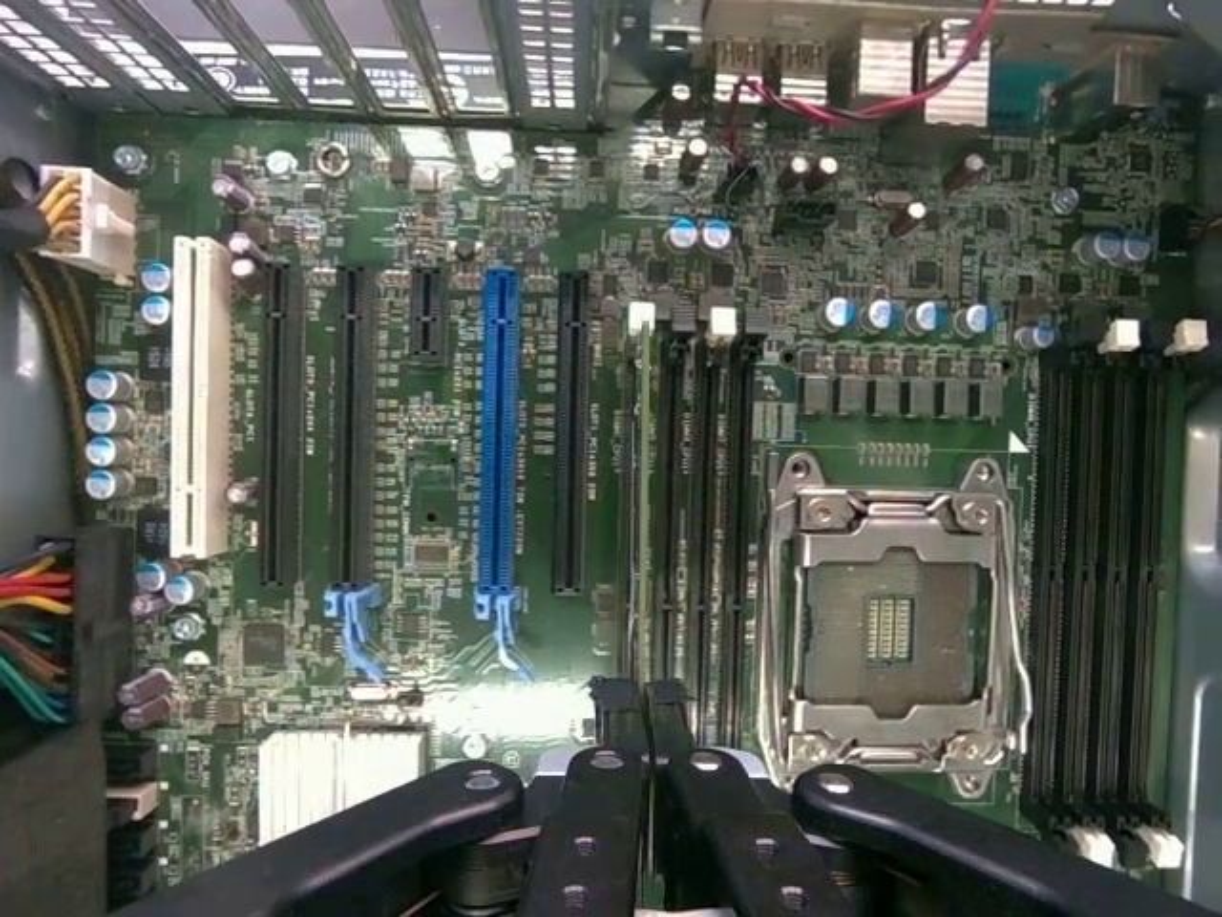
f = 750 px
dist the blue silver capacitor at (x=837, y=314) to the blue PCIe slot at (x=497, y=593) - 12.6cm
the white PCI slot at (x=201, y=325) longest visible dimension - 8.5cm
